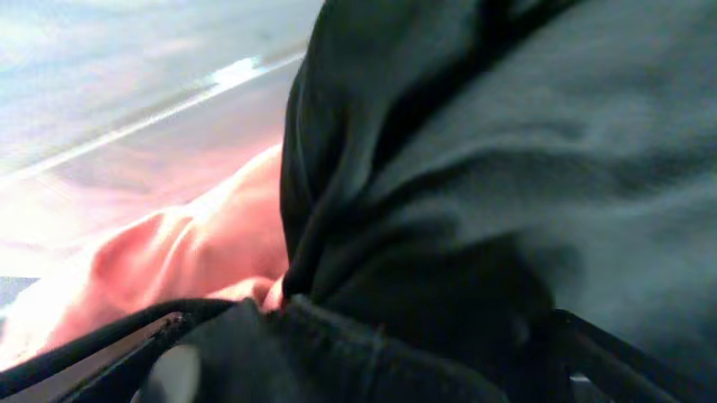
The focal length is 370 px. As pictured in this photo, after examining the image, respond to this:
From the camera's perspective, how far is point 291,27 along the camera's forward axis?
19.8 centimetres

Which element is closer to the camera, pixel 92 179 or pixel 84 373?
pixel 84 373

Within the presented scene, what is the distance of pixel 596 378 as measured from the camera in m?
0.08

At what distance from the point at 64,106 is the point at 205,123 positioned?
0.07m

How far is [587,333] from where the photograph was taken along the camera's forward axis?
3.20 inches

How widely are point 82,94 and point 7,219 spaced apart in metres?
0.07

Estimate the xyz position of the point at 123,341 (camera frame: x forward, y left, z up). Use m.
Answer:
(0.070, 0.046, -0.027)

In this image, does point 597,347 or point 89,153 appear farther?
point 89,153

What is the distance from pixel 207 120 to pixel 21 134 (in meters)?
0.08

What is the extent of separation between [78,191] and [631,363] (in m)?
0.21

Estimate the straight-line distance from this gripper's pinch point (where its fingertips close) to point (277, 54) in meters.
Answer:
0.16

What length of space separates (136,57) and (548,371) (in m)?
0.22

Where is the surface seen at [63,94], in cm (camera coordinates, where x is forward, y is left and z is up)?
(17.6, 14.5, 5.3)

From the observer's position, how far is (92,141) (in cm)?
17.5

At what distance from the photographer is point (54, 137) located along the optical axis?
0.17 metres

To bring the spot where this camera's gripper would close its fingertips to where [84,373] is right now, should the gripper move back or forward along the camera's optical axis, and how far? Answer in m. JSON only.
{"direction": "back", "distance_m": 0.036}

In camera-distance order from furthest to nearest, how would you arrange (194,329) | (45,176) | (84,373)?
1. (45,176)
2. (194,329)
3. (84,373)

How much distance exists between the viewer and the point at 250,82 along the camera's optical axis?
0.622ft

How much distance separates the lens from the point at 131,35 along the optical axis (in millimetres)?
185

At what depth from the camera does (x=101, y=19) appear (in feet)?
0.60

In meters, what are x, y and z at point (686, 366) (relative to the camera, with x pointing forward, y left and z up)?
(0.119, -0.108, -0.054)

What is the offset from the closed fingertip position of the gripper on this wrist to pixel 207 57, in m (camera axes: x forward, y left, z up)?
(0.094, 0.079, 0.109)

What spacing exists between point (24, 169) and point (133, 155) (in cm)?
4.8

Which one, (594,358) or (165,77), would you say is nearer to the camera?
(594,358)

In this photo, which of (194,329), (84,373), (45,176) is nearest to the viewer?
(84,373)

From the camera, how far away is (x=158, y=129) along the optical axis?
180 mm

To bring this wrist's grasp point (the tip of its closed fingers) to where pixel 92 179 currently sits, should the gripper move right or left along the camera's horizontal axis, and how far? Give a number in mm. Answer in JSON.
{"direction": "left", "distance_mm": 127}
